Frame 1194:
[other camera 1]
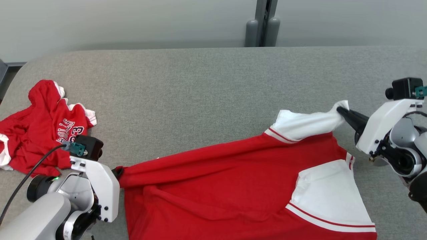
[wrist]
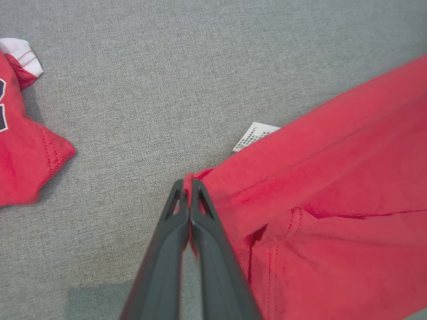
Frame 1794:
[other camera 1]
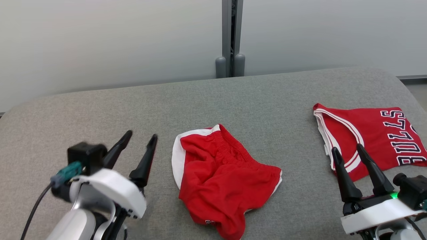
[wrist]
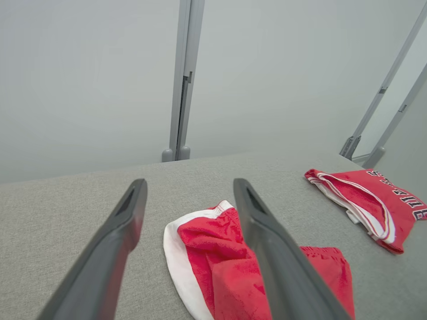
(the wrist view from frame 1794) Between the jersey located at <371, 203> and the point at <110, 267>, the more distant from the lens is the jersey located at <371, 203>.
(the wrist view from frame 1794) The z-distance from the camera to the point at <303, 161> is 58.8 cm.
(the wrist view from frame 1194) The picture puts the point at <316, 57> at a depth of 19.4 cm.
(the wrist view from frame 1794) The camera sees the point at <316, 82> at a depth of 91.4 cm.
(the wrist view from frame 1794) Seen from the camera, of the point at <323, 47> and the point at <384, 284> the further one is the point at <323, 47>.
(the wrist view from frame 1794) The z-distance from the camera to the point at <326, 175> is 45.3 cm.
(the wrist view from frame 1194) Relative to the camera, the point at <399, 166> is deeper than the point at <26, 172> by 5.2 cm.
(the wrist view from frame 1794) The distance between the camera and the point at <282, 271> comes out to 6.2 cm.
